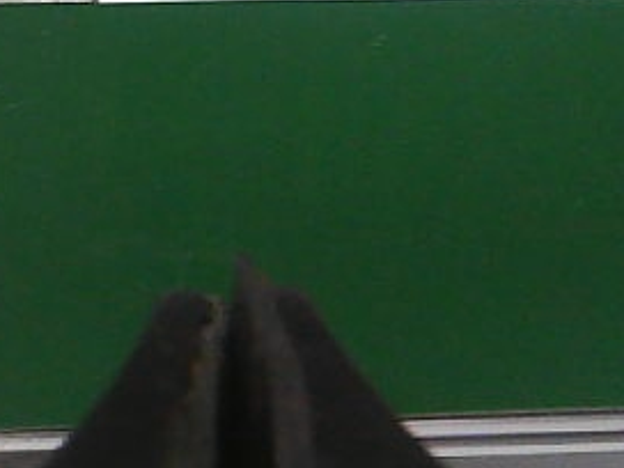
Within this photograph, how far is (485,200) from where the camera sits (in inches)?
13.01

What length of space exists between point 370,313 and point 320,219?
0.032 m

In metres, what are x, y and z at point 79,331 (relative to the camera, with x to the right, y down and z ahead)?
(-0.060, 0.025, 0.293)

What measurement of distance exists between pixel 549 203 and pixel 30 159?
0.150m

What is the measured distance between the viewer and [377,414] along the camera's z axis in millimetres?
88

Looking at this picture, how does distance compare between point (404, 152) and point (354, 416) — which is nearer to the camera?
point (354, 416)

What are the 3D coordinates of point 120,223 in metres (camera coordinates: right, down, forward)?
(-0.053, -0.003, 0.314)

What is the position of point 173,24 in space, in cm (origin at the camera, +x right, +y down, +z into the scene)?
(-4.5, -6.8, 36.0)

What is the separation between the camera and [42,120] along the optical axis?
1.090 ft

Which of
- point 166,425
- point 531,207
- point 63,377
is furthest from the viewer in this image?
point 531,207

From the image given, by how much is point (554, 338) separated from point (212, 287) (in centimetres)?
9.0

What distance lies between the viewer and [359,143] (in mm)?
338

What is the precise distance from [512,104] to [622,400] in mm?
100

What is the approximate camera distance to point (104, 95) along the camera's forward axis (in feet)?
1.116

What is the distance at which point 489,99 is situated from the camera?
353mm

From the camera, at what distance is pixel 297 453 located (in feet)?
0.269

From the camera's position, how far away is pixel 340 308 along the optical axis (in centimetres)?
30.5

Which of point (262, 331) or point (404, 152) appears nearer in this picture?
point (262, 331)

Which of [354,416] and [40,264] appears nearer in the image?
[354,416]

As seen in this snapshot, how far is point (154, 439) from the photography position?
8.3cm

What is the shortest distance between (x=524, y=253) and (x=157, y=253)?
10.1 centimetres

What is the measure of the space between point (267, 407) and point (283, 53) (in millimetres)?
276

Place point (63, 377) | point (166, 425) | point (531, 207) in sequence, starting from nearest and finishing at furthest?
point (166, 425) < point (63, 377) < point (531, 207)
